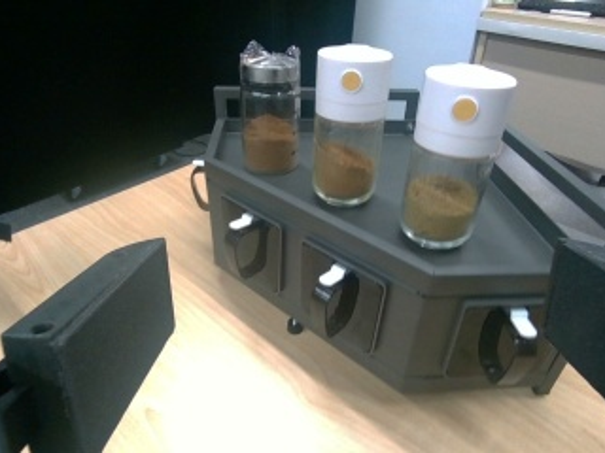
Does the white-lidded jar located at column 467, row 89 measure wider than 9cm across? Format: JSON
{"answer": false}
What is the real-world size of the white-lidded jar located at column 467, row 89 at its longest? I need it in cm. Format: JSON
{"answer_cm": 13.8}
